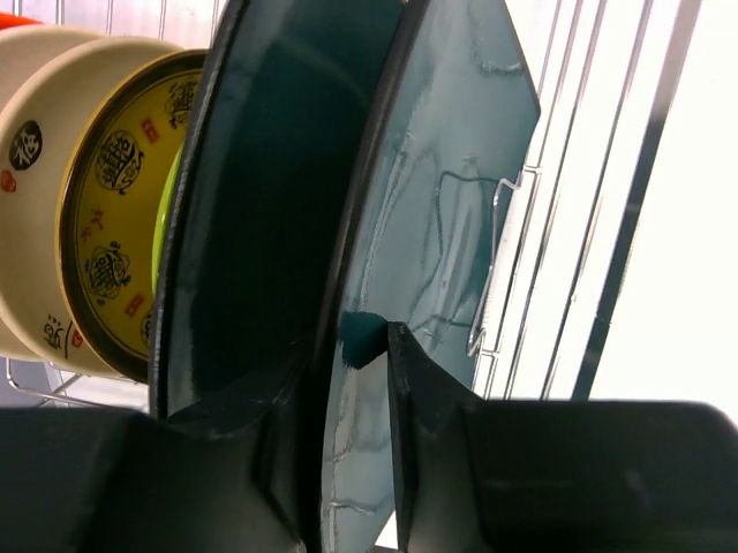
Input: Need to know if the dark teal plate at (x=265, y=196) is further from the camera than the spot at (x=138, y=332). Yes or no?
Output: No
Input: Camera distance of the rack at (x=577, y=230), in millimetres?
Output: Roughly 271 mm.
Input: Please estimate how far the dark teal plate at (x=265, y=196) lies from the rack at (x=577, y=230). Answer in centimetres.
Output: They're about 22 cm apart.
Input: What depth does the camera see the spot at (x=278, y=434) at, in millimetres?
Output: 80 mm.
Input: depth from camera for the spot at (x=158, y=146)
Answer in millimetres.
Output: About 179 mm from the camera.
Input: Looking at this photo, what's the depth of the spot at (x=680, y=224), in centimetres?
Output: Its depth is about 27 cm.
